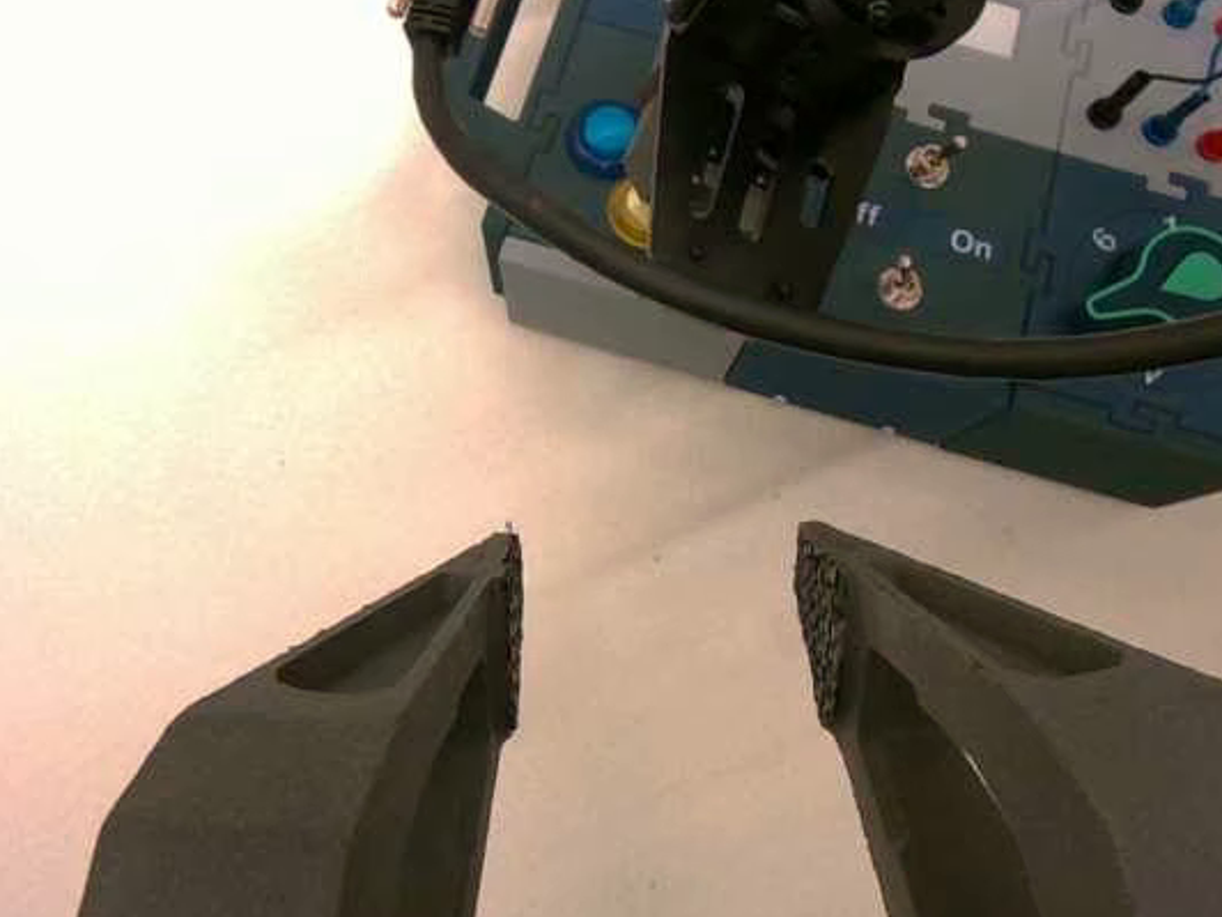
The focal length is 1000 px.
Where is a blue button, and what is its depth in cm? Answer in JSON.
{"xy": [600, 134], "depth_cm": 38.3}
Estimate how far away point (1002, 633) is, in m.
0.097
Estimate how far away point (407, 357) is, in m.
0.457
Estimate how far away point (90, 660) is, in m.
0.421
